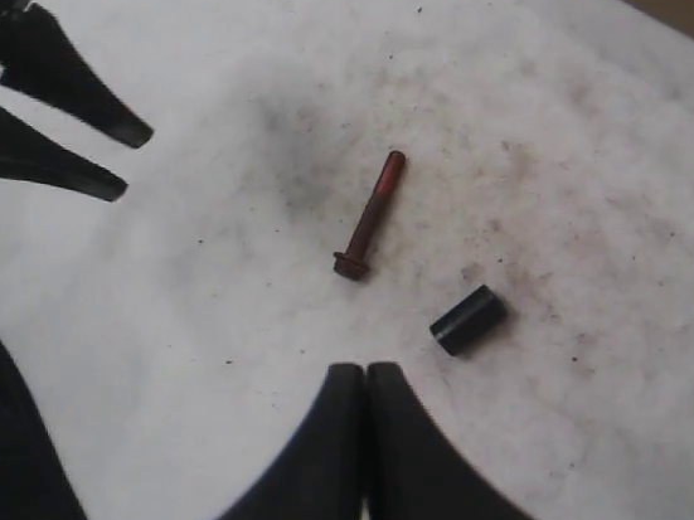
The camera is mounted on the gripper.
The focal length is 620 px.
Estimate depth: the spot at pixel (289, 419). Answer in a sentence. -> It's 32.4 centimetres away.
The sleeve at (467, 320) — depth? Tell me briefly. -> Maybe 28.0 centimetres.
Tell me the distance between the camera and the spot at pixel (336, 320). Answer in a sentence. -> The camera is 32.5 centimetres from the spot at pixel (336, 320).
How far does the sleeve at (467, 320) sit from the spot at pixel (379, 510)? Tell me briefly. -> Looks like 19.5 centimetres.
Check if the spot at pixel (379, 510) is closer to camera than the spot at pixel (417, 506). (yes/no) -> no
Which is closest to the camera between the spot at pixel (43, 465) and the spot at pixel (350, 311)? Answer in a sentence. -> The spot at pixel (350, 311) is nearer.
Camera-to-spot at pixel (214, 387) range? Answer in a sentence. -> The camera is 34.8 centimetres from the spot at pixel (214, 387).
